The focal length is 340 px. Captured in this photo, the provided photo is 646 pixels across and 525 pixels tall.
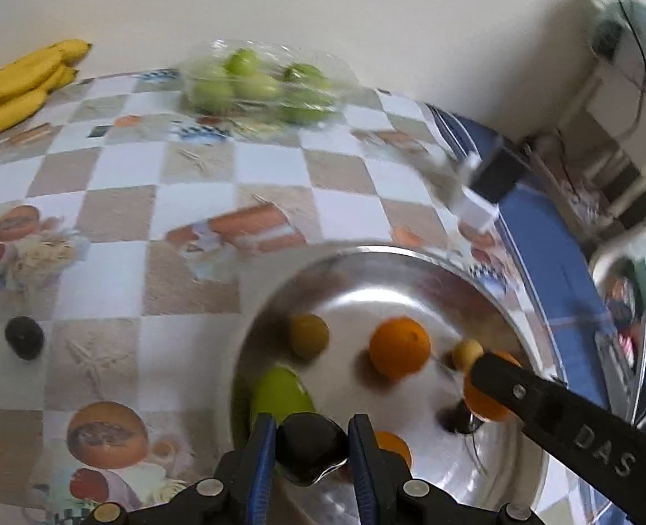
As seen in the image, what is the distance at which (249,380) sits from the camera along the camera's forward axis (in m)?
0.176

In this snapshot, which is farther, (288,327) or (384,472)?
(288,327)

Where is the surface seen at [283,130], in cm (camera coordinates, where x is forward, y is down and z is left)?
(35.1, -14.4, 4.0)

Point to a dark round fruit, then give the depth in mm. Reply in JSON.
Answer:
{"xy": [308, 444], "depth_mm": 106}

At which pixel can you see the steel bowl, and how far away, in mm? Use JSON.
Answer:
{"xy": [391, 259], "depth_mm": 246}

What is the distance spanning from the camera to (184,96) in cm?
35.8

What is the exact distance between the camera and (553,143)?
1.837 ft

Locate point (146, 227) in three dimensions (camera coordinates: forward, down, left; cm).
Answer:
(23.6, -3.2, 13.3)

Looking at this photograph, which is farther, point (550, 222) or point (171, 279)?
point (550, 222)

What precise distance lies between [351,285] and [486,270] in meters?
0.162

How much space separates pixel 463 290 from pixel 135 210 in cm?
26.5

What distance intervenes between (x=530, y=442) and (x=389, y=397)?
0.120 metres

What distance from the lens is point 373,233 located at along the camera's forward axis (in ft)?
0.963

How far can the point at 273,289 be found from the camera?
198 mm

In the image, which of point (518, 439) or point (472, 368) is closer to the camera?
point (472, 368)

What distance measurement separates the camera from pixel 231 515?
6.2 cm

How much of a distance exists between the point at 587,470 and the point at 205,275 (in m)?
0.231

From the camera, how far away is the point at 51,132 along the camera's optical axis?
0.909ft

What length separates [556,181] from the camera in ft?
1.763
